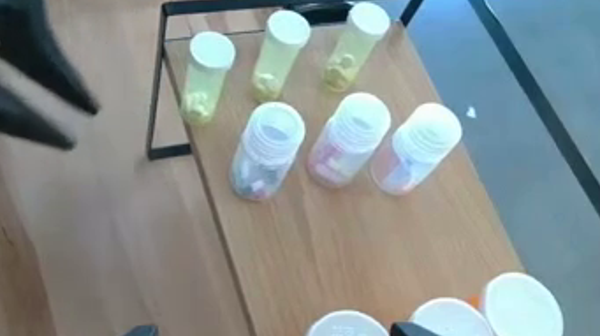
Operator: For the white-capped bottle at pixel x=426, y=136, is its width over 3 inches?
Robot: No.
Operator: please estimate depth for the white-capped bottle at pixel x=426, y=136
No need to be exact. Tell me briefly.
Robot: The estimated depth of the white-capped bottle at pixel x=426, y=136 from the camera is 13 inches.
